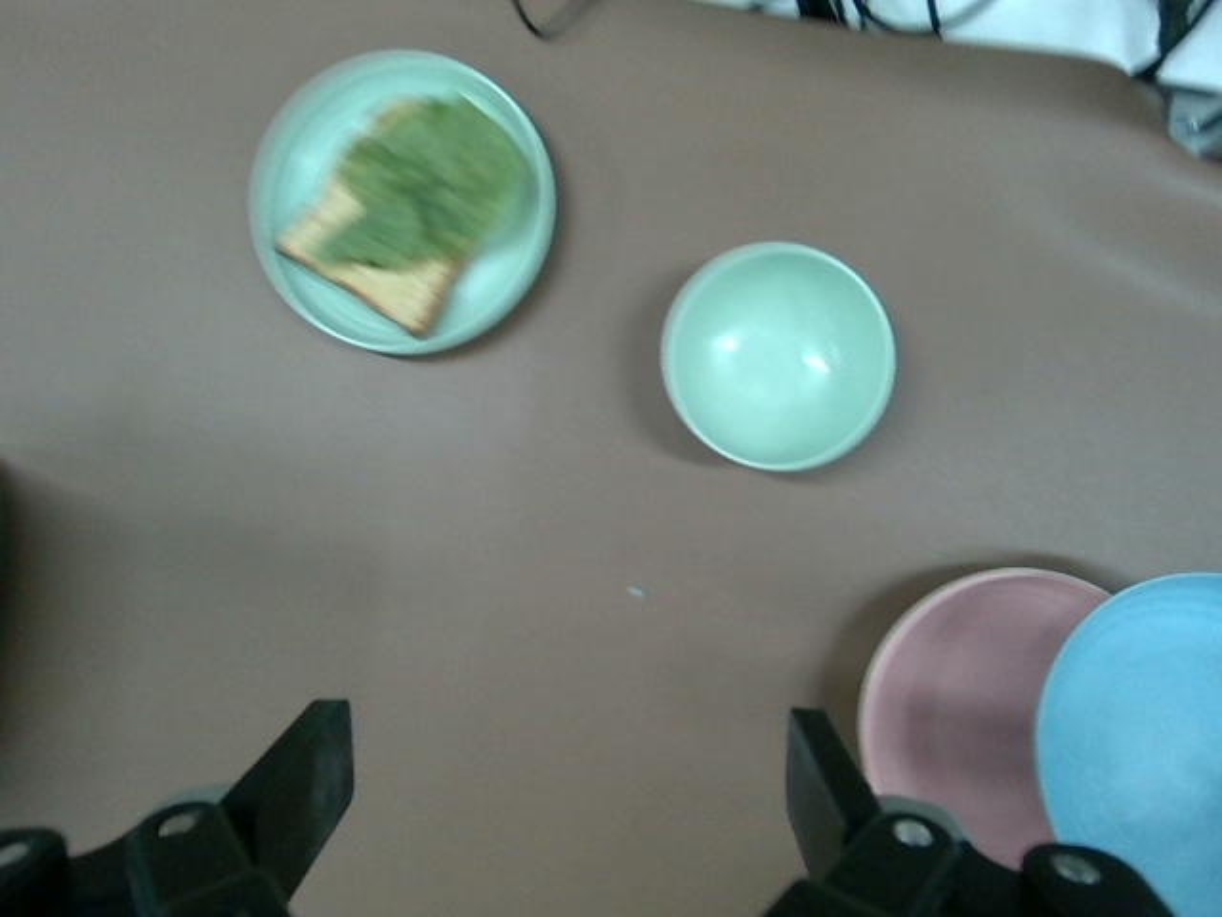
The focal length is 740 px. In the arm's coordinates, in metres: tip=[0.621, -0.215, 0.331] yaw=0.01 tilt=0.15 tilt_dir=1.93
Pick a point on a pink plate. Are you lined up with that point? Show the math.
Pink plate: pixel (961, 667)
Going straight down, the gripper lands at: (630, 586)
Error right in the image ≈ 0.210 m
Error up in the image ≈ -0.053 m
Image right, in the arm's axes = (cos(yaw), sin(yaw)) = (cos(0.01), sin(0.01)) = (1.000, 0.010)
Image up, in the arm's axes = (-sin(yaw), cos(yaw)) = (-0.010, 1.000)
Move = error right · image right + error up · image up = 0.210 · (1.000, 0.010) + (-0.053) · (-0.010, 1.000) = (0.211, -0.051) m
New position = tip + move = (0.621, -0.215) + (0.211, -0.051) = (0.832, -0.266) m
Length of the move = √(0.211² + (-0.051)²) = 0.217 m
Lined up (within 0.02 m)? 0.217 ≥ 0.02, so no
